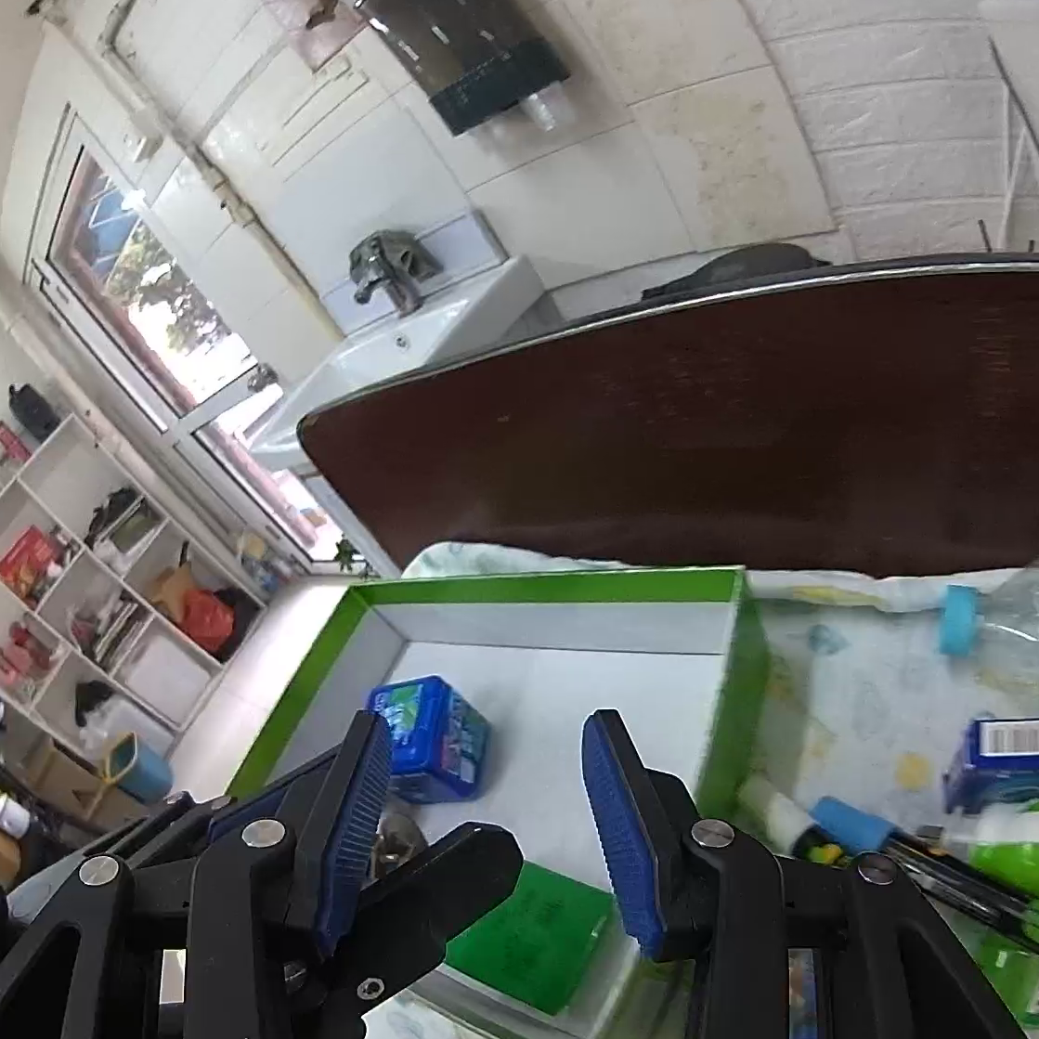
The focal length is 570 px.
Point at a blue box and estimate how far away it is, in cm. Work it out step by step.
Location: (435, 728)
Edges: (416, 678), (456, 801)
Size in the image = √((456 − 416)² + (801 − 678)²) = 129 px
Actual size ≈ 7.0 cm
Distance from the camera = focal length × actual size / size in the image = 570 × 7.0 / 129 = 30.9 cm
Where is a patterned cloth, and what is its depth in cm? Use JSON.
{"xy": [844, 675], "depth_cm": 22.5}
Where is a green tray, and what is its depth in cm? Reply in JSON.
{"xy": [545, 584], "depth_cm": 29.3}
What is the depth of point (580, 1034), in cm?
17.7
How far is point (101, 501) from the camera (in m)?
1.765
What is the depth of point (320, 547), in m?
2.215
